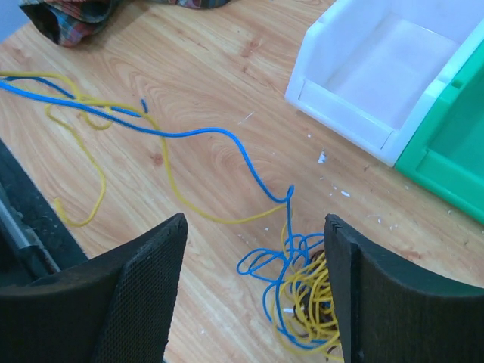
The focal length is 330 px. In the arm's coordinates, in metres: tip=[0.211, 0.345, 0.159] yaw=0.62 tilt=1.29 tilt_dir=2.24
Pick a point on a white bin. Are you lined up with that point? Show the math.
White bin: at (345, 102)
Going straight down, the gripper lands at: (290, 271)
Error right in the image ≈ 0.056 m
Error up in the image ≈ 0.134 m
Image right, in the arm's axes = (cos(yaw), sin(yaw)) = (cos(0.62), sin(0.62)) = (0.814, 0.581)
Image up, in the arm's axes = (-sin(yaw), cos(yaw)) = (-0.581, 0.814)
Move = error right × image right + error up × image up = 0.056 × (0.814, 0.581) + 0.134 × (-0.581, 0.814) = (-0.032, 0.142) m
Target = tip + move = (0.211, 0.345) + (-0.032, 0.142) = (0.179, 0.487) m
Distance to move = √((-0.032)² + 0.142²) = 0.146 m
Lined up (within 0.02 m)? 0.146 ≥ 0.02, so no
